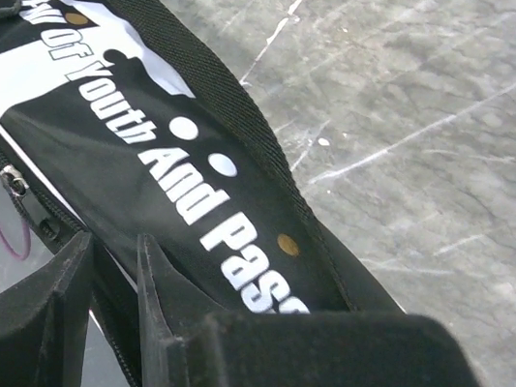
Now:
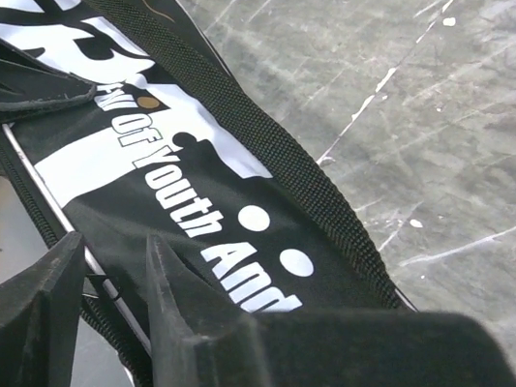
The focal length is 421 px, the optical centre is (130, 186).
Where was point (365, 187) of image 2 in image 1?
[279, 110]
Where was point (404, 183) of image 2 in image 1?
[313, 104]
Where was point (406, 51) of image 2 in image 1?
out of view
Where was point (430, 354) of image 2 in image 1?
on the gripper
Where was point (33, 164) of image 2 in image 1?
moved
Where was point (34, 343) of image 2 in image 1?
on the gripper
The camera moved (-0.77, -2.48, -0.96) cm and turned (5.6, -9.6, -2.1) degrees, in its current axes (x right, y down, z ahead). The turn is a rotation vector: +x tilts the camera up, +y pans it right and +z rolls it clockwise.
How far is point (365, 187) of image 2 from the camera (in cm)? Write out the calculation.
Same point in image 1: (279, 110)
Lens distortion: small
With the camera's turn undone = (279, 110) rotated by (-5.6, 9.6, 2.1) degrees = (364, 155)
Shift in y = 155 - 187 = -32 px
Pixels from centre = 155 - 186 = -31 px
Depth = (focal length * move down - pixels from centre * move ahead) / shift = (421 * (-2.48) - (-31) * (-0.96)) / (-32) = (-1044.08 - 29.76) / (-32) = -1073.84 / (-32) = 33.6 cm
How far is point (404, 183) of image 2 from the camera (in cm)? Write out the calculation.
Same point in image 1: (313, 104)
Lens distortion: small
With the camera's turn undone = (313, 104) rotated by (-5.6, 9.6, 2.1) degrees = (403, 149)
Shift in y = 149 - 183 = -34 px
Pixels from centre = 149 - 186 = -37 px
Depth = (focal length * move down - pixels from centre * move ahead) / shift = (421 * (-2.48) - (-37) * (-0.96)) / (-34) = (-1044.08 - 35.52) / (-34) = -1079.6 / (-34) = 31.8 cm
